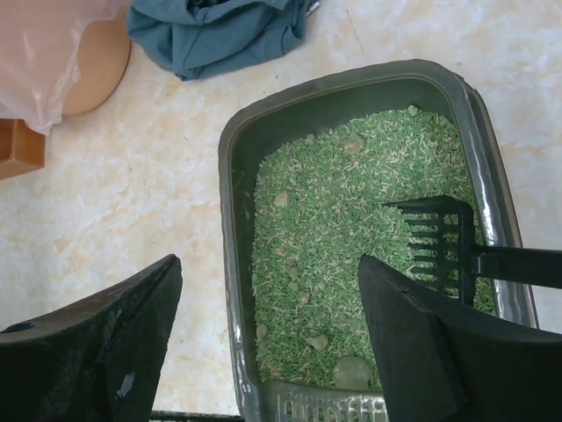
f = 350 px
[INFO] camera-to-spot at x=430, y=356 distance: 8.1 centimeters.
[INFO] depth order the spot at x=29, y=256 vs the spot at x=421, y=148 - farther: The spot at x=29, y=256.
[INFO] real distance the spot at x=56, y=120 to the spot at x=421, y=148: 46.3 centimeters.
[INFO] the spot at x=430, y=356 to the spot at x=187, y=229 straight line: 41.6 centimeters.
